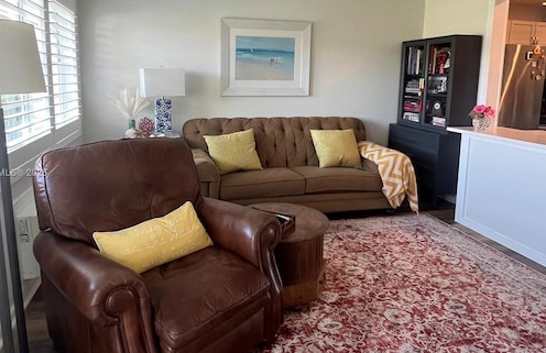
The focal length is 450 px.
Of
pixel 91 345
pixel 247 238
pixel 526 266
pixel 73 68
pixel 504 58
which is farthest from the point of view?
pixel 504 58

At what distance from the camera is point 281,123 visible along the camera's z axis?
4689mm

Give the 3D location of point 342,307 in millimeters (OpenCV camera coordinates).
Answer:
(401, 754, 2611)

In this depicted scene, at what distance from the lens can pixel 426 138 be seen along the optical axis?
4.68 m

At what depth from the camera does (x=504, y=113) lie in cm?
477

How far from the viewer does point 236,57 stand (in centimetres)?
464

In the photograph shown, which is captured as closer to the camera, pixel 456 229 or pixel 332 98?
pixel 456 229

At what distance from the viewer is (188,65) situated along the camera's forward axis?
453 cm

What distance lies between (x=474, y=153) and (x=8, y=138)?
349 centimetres

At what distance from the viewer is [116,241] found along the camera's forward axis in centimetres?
192

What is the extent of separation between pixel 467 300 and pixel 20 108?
2869mm

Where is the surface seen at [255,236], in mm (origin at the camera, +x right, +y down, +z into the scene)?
(-80, 280, 2080)

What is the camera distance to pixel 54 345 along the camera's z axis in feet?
7.07

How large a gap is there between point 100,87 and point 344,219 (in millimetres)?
2674

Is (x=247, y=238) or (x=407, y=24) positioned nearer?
(x=247, y=238)

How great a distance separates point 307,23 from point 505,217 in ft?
8.88

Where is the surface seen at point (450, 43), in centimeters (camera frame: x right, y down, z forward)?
(175, -131, 448)

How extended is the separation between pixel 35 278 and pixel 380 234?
2.62m

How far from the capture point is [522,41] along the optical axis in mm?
5428

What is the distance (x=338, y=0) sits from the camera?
489cm

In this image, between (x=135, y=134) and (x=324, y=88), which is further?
(x=324, y=88)

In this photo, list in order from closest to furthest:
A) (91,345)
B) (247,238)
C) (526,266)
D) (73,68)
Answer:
(91,345)
(247,238)
(526,266)
(73,68)

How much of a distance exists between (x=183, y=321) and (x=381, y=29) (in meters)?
4.40
